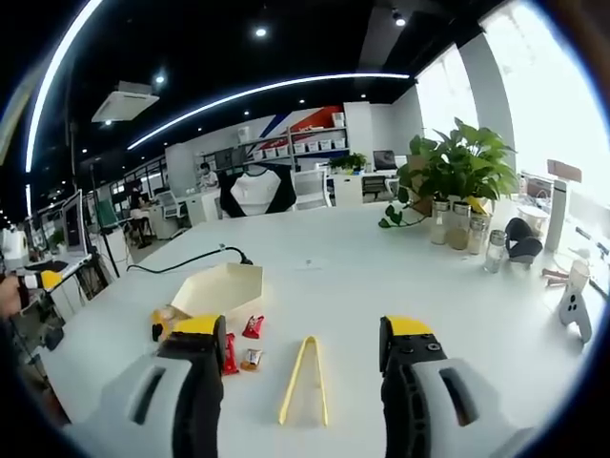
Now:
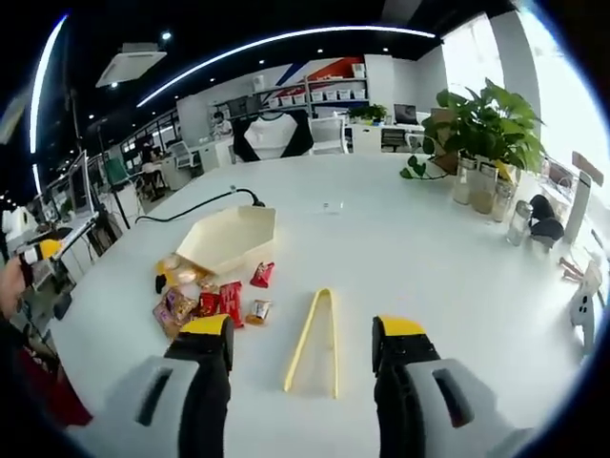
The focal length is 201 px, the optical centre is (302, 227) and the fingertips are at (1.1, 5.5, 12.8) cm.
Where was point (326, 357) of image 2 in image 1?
[314, 394]
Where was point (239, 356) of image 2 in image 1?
[234, 396]
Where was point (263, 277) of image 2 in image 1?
[254, 329]
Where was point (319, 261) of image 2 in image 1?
[304, 314]
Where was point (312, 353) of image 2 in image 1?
[301, 392]
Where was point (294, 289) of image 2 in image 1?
[283, 340]
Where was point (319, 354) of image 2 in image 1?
[308, 392]
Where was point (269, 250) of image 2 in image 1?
[258, 305]
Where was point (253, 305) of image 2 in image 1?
[246, 354]
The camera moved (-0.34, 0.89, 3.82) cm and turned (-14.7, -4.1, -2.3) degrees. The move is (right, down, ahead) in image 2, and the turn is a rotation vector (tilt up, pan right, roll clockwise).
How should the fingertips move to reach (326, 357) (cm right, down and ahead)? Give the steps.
Same point in image 1: (314, 394)
Lens distortion: too large to triangulate
Depth by eye ≈ 18.0 cm
Right of the camera ≈ 2.5 cm
Down from the camera ≈ 13.8 cm
Offset = (right, down, depth) − fingertips = (2.5, 13.8, 18.0) − (1.1, 5.5, 12.8) = (1.4, 8.3, 5.2) cm
If I closed now, would that point be between the fingertips? no
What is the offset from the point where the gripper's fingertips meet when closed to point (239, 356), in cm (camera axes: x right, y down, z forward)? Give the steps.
Same point in image 1: (234, 396)
Lens distortion: too large to triangulate
Depth by eye ≈ 18.8 cm
Right of the camera ≈ -7.2 cm
Down from the camera ≈ 14.8 cm
Offset = (right, down, depth) − fingertips = (-7.2, 14.8, 18.8) − (1.1, 5.5, 12.8) = (-8.3, 9.3, 6.0) cm
If I closed now, would that point be between the fingertips? no
